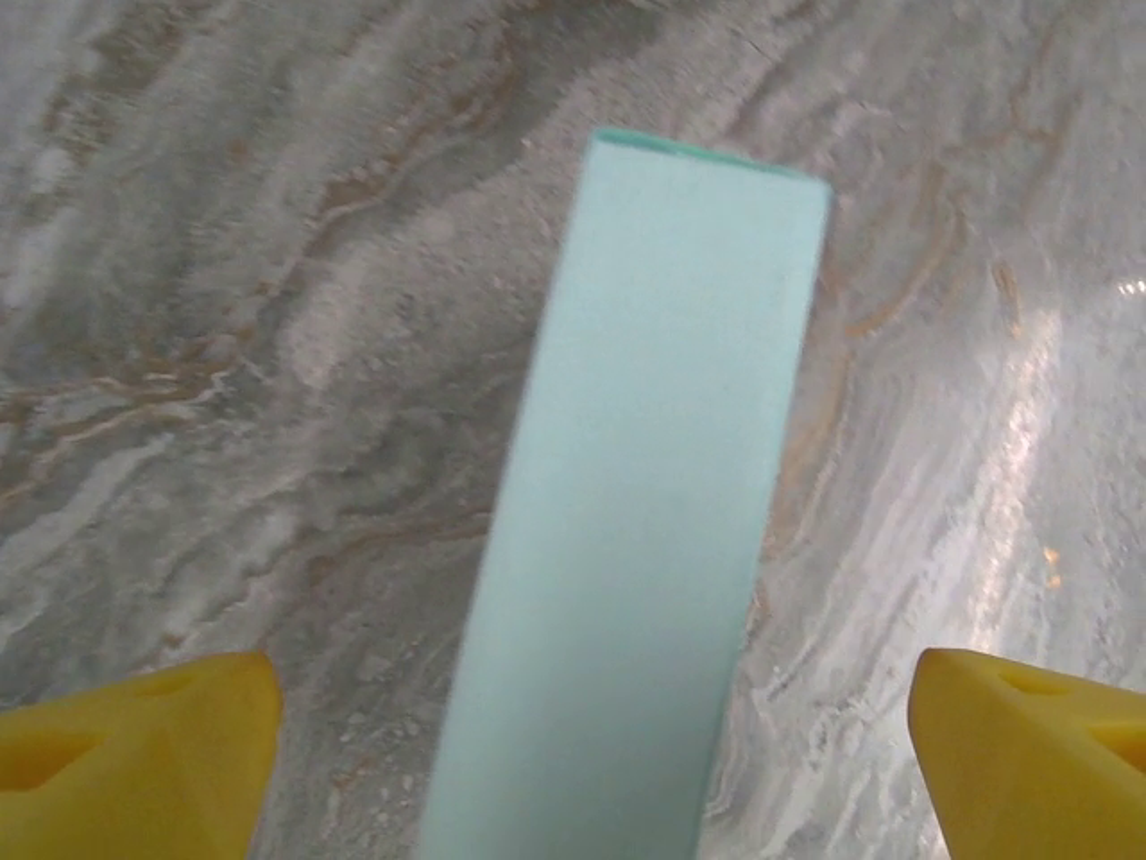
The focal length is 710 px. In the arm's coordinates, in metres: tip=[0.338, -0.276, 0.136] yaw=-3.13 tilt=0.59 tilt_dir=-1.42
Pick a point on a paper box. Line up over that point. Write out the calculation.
Paper box: pixel (645, 502)
Where the gripper would land: (597, 680)
Offset right in the picture ~ 0.007 m
Offset up in the picture ~ 0.026 m
Picture right, in the arm's axes = (cos(yaw), sin(yaw)) = (cos(-3.13), sin(-3.13)) = (-1.000, -0.012)
Picture up, in the arm's axes = (-sin(yaw), cos(yaw)) = (0.012, -1.000)
Move = offset right * picture right + offset up * picture up = 0.007 * (-1.000, -0.012) + 0.026 * (0.012, -1.000) = (-0.007, -0.026) m
New position = tip + move = (0.338, -0.276) + (-0.007, -0.026) = (0.331, -0.302) m
Distance to move = sqrt((-0.007)**2 + (-0.026)**2) = 0.027 m
Lined up before moving (within 0.02 m)? 0.027 >= 0.02, so no
